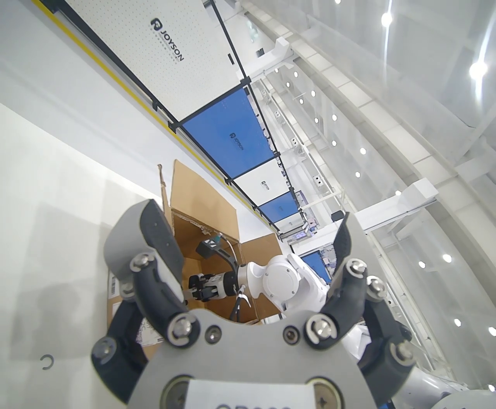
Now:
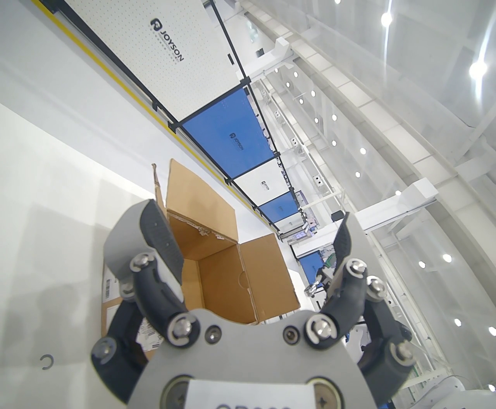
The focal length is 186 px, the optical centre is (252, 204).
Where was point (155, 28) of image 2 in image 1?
[156, 27]
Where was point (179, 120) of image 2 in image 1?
[179, 120]
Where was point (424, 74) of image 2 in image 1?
[424, 74]
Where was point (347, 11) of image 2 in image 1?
[347, 11]
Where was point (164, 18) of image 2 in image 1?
[165, 18]
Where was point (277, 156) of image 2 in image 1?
[277, 156]
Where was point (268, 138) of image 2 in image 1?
[268, 138]
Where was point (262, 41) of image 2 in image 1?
[262, 41]
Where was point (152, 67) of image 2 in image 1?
[153, 67]
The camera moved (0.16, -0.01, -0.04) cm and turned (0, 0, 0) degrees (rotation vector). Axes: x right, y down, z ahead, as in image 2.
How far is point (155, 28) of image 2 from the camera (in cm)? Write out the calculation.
Match in image 1: (156, 27)
Lens distortion: too large to triangulate
Depth by eye ≈ 158.4 cm
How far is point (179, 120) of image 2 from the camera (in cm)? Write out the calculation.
Match in image 1: (179, 120)
Lens distortion: small
Without the rotation = (179, 120) rotated by (0, 0, 0) degrees = (179, 120)
Disparity in x = 179 - 179 = 0 px, too small to triangulate
Depth by eye ≈ 237.0 cm
